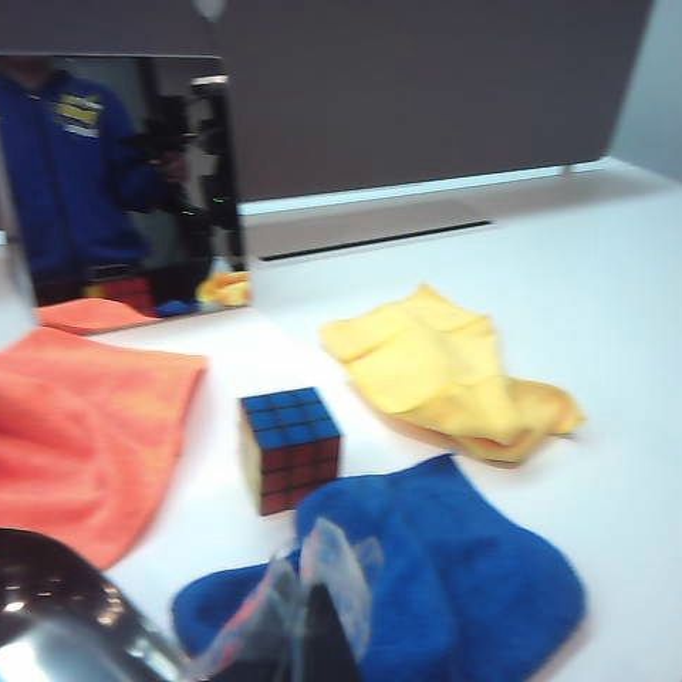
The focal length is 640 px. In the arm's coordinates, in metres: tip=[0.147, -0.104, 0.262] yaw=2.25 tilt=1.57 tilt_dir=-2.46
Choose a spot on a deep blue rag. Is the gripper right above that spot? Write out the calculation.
Deep blue rag: pixel (463, 581)
Spot straight below the gripper: below the image
Offset right in the image ≈ 0.081 m
Offset up in the image ≈ 0.207 m
Image right, in the arm's axes = (cos(yaw), sin(yaw)) = (cos(2.25), sin(2.25)) = (-0.628, 0.778)
Image up, in the arm's axes = (-sin(yaw), cos(yaw)) = (-0.778, -0.628)
Move = offset right * image right + offset up * image up = 0.081 * (-0.628, 0.778) + 0.207 * (-0.778, -0.628) = (-0.212, -0.067) m
New position = tip + move = (0.147, -0.104) + (-0.212, -0.067) = (-0.065, -0.171) m
Distance to move = sqrt((-0.212)^2 + (-0.067)^2) = 0.222 m
Lined up (within 0.02 m)? 0.222 >= 0.02, so no
